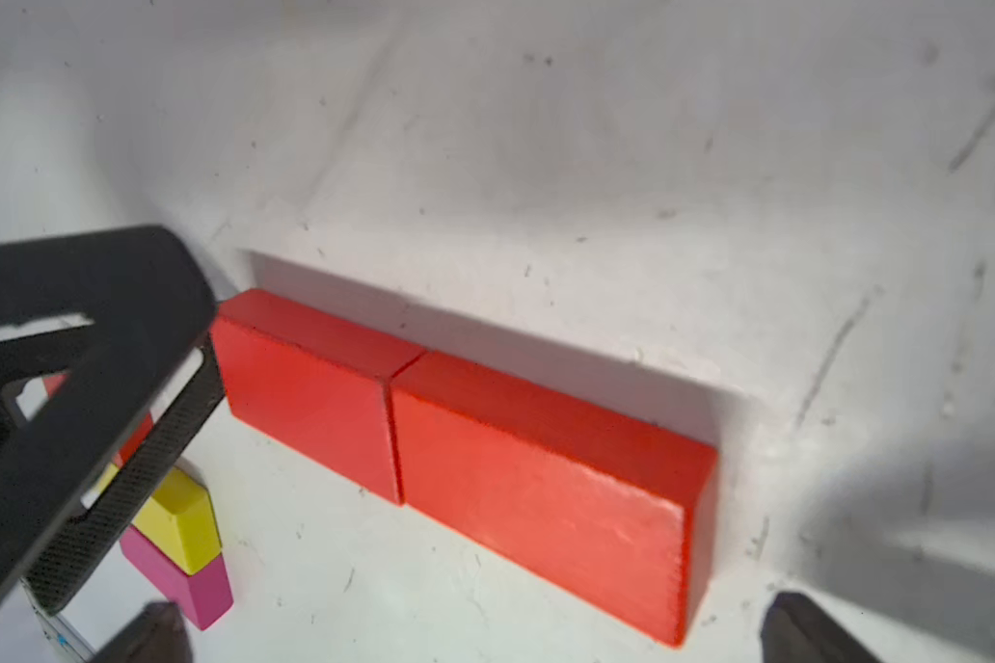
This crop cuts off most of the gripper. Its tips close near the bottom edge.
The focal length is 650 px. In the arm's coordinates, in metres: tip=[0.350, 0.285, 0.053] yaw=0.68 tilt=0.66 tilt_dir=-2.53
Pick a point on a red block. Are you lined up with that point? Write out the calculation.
Red block: at (580, 490)
Spot straight below the gripper: (553, 536)
Error right in the picture ≈ 0.004 m
Error up in the picture ≈ 0.012 m
Picture right, in the arm's axes = (cos(yaw), sin(yaw)) = (cos(0.68), sin(0.68)) = (0.778, 0.629)
Picture up, in the arm's axes = (-sin(yaw), cos(yaw)) = (-0.629, 0.778)
Move = error right × picture right + error up × picture up = 0.004 × (0.778, 0.629) + 0.012 × (-0.629, 0.778) = (-0.004, 0.012) m
Goal = tip + move = (0.350, 0.285) + (-0.004, 0.012) = (0.346, 0.297) m
Length of the move = √((-0.004)² + 0.012²) = 0.013 m
Lined up (within 0.02 m)? 0.013 < 0.02, so yes
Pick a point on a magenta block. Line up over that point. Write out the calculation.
Magenta block: at (201, 592)
Spot straight below the gripper: (553, 536)
Error right in the picture ≈ -0.151 m
Error up in the picture ≈ -0.126 m
Picture right, in the arm's axes = (cos(yaw), sin(yaw)) = (cos(0.68), sin(0.68)) = (0.778, 0.629)
Picture up, in the arm's axes = (-sin(yaw), cos(yaw)) = (-0.629, 0.778)
Move = error right × picture right + error up × picture up = -0.151 × (0.778, 0.629) + (-0.126) × (-0.629, 0.778) = (-0.038, -0.193) m
Goal = tip + move = (0.350, 0.285) + (-0.038, -0.193) = (0.312, 0.092) m
Length of the move = √((-0.038)² + (-0.193)²) = 0.197 m
Lined up to begin with (within 0.02 m)? 0.197 ≥ 0.02, so no
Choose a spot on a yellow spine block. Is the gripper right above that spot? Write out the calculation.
Yellow spine block: at (175, 519)
Spot straight below the gripper: (553, 536)
Error right in the picture ≈ -0.150 m
Error up in the picture ≈ -0.088 m (measured parallel to the ground, though from here the point appears above the landing spot)
Picture right, in the arm's axes = (cos(yaw), sin(yaw)) = (cos(0.68), sin(0.68)) = (0.778, 0.629)
Picture up, in the arm's axes = (-sin(yaw), cos(yaw)) = (-0.629, 0.778)
Move = error right × picture right + error up × picture up = -0.150 × (0.778, 0.629) + (-0.088) × (-0.629, 0.778) = (-0.061, -0.163) m
Goal = tip + move = (0.350, 0.285) + (-0.061, -0.163) = (0.289, 0.122) m
Length of the move = √((-0.061)² + (-0.163)²) = 0.174 m
Lined up (within 0.02 m)? 0.174 ≥ 0.02, so no
